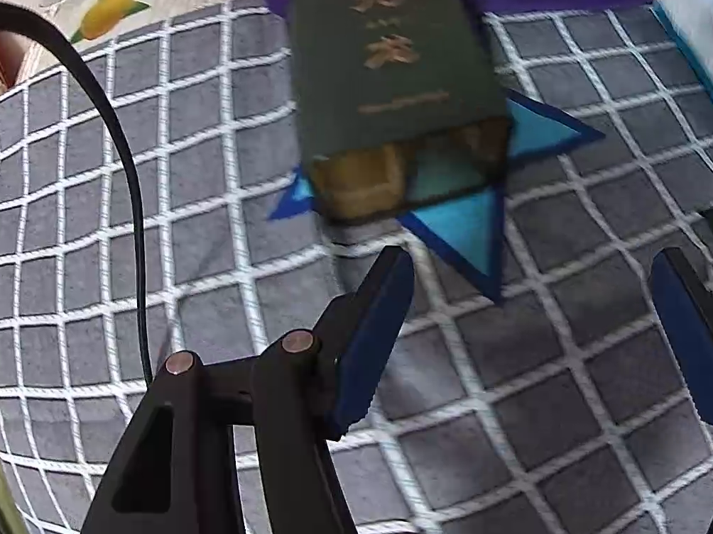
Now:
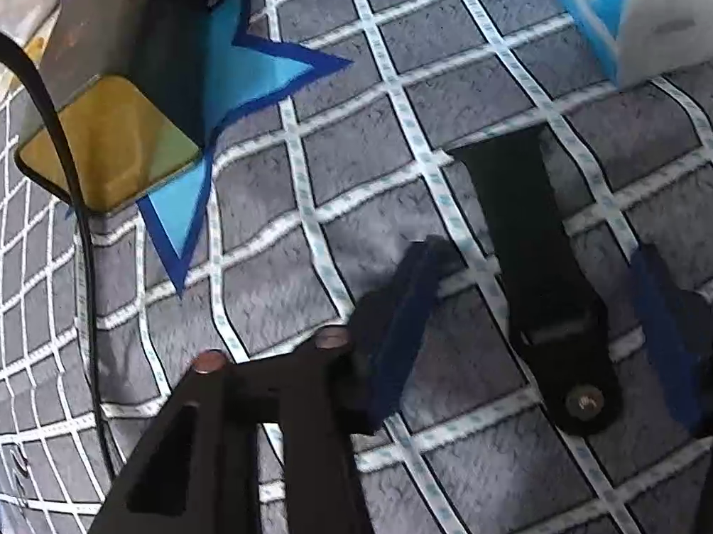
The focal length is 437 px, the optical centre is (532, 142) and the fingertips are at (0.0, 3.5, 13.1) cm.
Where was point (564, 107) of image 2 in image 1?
out of view
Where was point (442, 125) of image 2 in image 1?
[684, 196]
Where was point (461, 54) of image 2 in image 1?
[677, 147]
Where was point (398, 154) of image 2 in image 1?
[662, 212]
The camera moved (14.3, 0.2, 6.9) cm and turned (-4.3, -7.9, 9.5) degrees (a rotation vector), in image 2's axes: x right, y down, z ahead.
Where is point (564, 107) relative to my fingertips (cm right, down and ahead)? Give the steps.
In image 1: out of view, so can't triangulate
Depth by eye ≈ 14.5 cm
Right of the camera = (x - centre x) × depth / focal length = (564 - 532) × 14.5 / 437 = 1.1 cm
Down from the camera = (y - centre y) × depth / focal length = (107 - 142) × 14.5 / 437 = -1.2 cm
Offset = (right, down, depth) - fingertips = (1.1, -1.2, 14.5) - (0.0, 3.5, 13.1) = (1.1, -4.7, 1.4) cm
Between the fingers? no
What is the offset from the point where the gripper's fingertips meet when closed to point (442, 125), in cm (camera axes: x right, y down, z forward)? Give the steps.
In image 1: (684, 196)
Lens distortion: small
With the camera's turn undone = (684, 196) rotated by (4.3, 7.9, -9.5) degrees = (759, 133)
Disparity in x = 759 - 442 = 317 px
Pixels from centre = 759 - 532 = 227 px
Depth = (focal length × move right - pixels from centre × move ahead) / disparity = (437 × 14.3 - 227 × 6.9) / 317 = (6249.1 - 1566.3) / 317 = 4682.8 / 317 = 14.8 cm
Right of the camera = (x - centre x) × depth / focal length = (442 - 532) × 14.8 / 437 = -3.0 cm
Down from the camera = (y - centre y) × depth / focal length = (125 - 142) × 14.8 / 437 = -0.6 cm
Offset = (right, down, depth) - fingertips = (-3.0, -0.6, 14.8) - (0.0, 3.5, 13.1) = (-3.0, -4.1, 1.7) cm
Between the fingers? no
